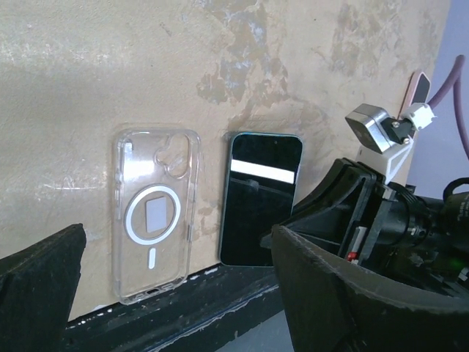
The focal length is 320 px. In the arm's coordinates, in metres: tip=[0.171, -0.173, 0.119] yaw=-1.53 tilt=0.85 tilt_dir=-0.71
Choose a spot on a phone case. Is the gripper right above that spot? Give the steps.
Phone case: pixel (156, 157)
Where the gripper would land: (89, 180)
Error right in the image ≈ 0.058 m
Error up in the image ≈ 0.012 m
Image right, in the arm's axes = (cos(yaw), sin(yaw)) = (cos(-1.53), sin(-1.53)) = (0.041, -0.999)
Image up, in the arm's axes = (-sin(yaw), cos(yaw)) = (0.999, 0.041)
Move = error right * image right + error up * image up = 0.058 * (0.041, -0.999) + 0.012 * (0.999, 0.041) = (0.014, -0.057) m
Goal = tip + move = (0.171, -0.173) + (0.014, -0.057) = (0.185, -0.230) m
Length of the move = sqrt(0.014^2 + (-0.057)^2) = 0.059 m
Lined up (within 0.02 m)? 0.059 >= 0.02, so no
